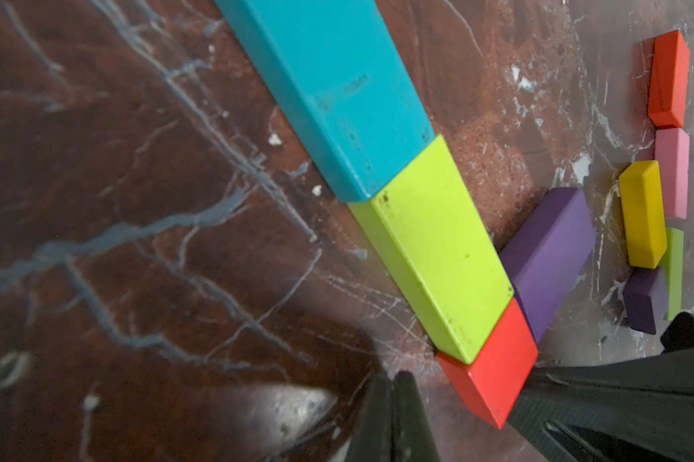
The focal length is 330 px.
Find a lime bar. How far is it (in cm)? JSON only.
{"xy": [434, 246], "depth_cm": 9.1}
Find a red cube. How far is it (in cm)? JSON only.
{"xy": [491, 378], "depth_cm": 10.7}
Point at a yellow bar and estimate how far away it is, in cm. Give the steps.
Pixel: (642, 213)
Edges: (637, 161), (648, 268)
Apparent size = sqrt((648 - 637)^2 + (268 - 161)^2) = 108 px
Real size: about 6.4 cm
Depth = focal length * real size / apparent size = 330 * 6.4 / 108 = 19.6 cm
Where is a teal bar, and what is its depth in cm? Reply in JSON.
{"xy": [312, 40], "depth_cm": 7.0}
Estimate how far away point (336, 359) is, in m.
0.090
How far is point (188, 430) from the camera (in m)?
0.069
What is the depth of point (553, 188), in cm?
15.2
